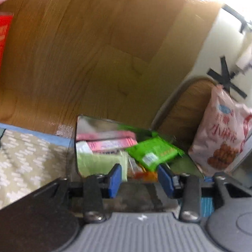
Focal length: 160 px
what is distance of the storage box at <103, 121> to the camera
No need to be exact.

Maybe 265 millimeters.

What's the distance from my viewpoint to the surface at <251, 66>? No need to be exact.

I'd estimate 291 millimeters.

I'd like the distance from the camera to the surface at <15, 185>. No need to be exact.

I'd estimate 171 millimeters.

